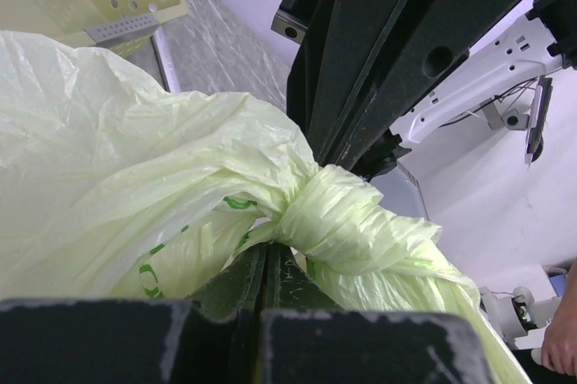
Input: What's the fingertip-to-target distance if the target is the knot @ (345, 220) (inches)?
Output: 2.2 in
